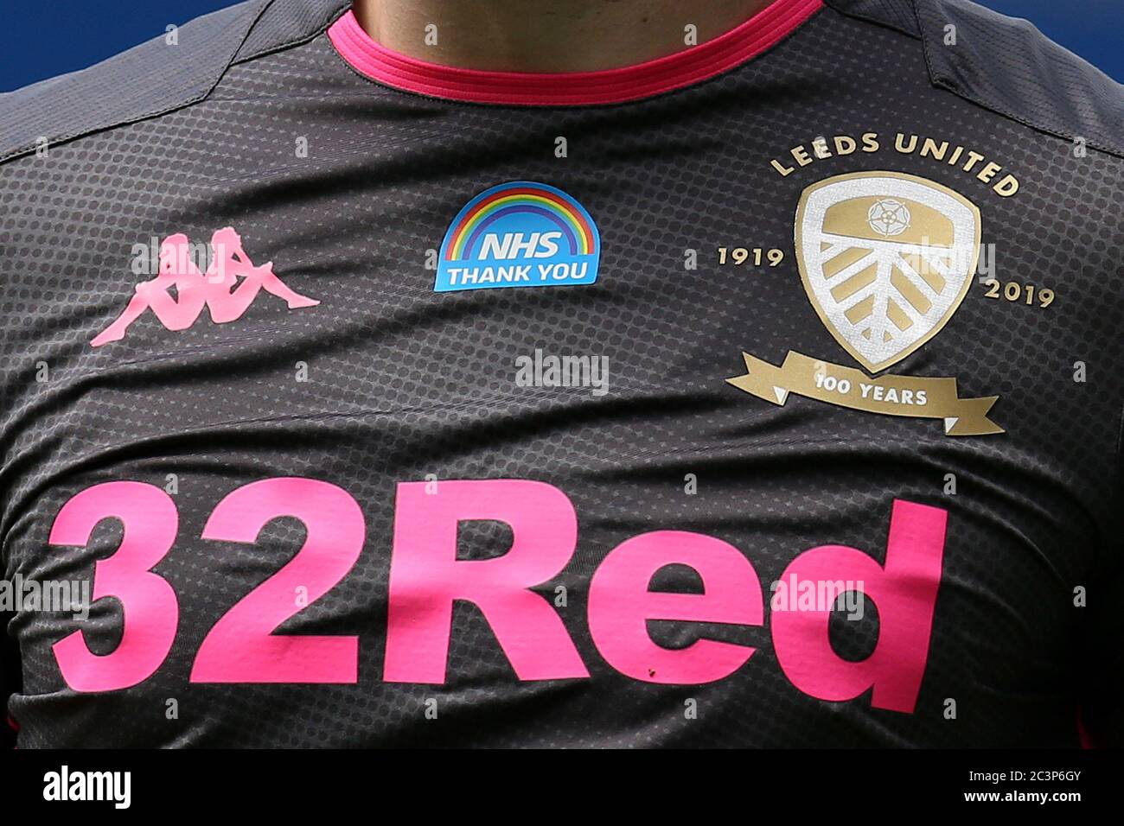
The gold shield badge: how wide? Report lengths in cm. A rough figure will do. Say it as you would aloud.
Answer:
Six centimetres
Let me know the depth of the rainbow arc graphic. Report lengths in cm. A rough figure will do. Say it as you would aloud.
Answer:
Eighty-five centimetres
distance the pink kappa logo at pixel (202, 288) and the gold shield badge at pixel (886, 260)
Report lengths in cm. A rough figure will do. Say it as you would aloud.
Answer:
Twenty-three centimetres
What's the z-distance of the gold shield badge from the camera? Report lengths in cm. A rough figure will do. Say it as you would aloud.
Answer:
Eighty-four centimetres
